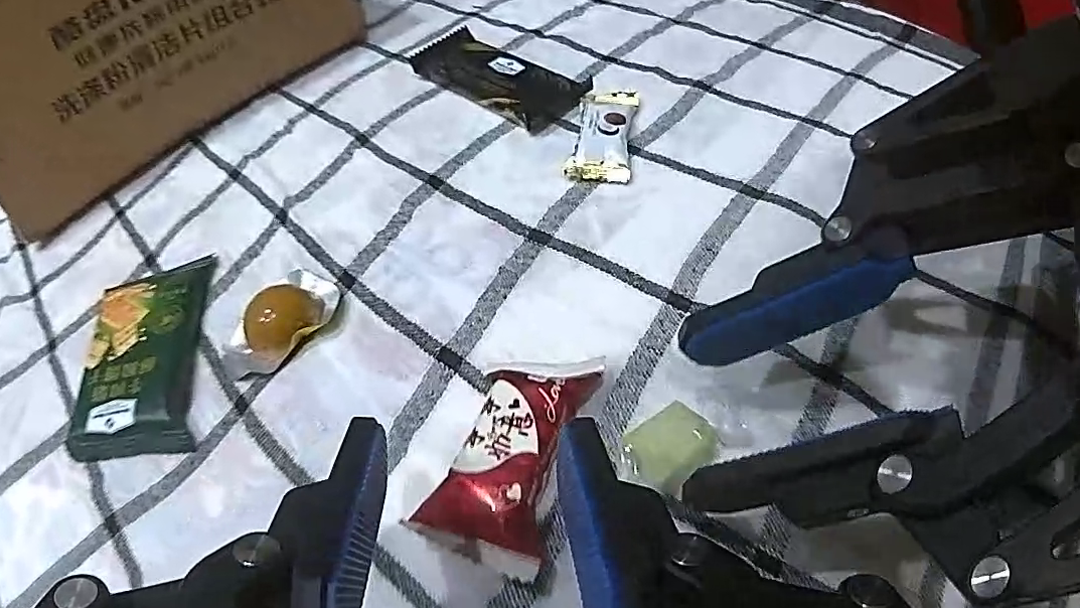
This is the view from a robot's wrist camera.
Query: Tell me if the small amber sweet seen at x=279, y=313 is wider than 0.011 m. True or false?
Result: true
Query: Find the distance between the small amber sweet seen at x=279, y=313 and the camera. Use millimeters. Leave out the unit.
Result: 196
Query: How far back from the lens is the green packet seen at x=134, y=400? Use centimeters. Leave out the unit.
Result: 18.0
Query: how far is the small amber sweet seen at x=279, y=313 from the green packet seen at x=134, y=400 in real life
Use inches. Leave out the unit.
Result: 2.3
